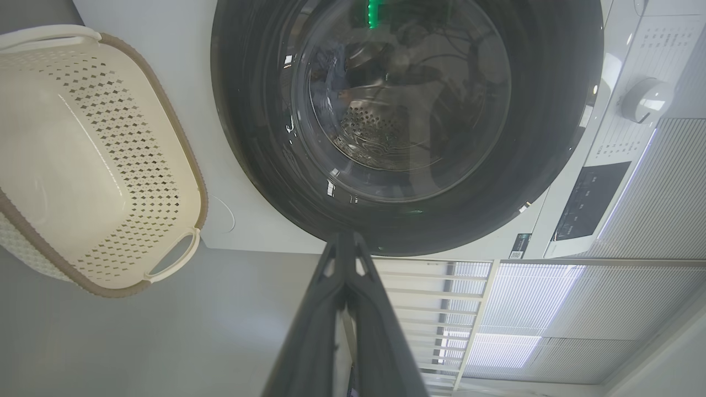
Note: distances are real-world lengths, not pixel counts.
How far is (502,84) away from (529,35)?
6.3cm

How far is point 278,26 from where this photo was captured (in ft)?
0.995

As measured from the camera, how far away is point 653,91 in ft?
0.979

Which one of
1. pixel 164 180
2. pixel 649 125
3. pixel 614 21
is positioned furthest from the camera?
pixel 164 180

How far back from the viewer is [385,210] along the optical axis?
0.433m

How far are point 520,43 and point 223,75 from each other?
351 millimetres

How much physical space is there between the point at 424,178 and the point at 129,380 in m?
0.592

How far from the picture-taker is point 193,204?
450 millimetres

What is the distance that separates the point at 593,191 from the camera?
1.291ft

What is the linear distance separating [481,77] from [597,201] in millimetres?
269

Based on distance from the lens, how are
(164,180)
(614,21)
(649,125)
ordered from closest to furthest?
(614,21), (649,125), (164,180)

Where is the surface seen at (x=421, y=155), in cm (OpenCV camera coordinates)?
(10.6, -6.0, 42.2)

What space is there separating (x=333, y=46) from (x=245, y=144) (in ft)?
0.583

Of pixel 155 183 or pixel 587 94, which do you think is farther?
pixel 155 183

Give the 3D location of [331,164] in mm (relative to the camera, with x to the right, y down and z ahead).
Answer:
(-35, -48, 443)

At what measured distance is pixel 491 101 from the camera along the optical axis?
13.85 inches

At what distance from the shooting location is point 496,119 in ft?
1.176

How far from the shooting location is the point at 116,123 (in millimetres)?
388

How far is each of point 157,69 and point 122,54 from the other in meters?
0.070

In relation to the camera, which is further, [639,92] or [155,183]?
[155,183]

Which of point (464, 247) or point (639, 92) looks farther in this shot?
point (464, 247)

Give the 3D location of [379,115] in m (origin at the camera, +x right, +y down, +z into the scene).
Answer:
(0.040, -0.117, 0.407)

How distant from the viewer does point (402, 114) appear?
1.316ft
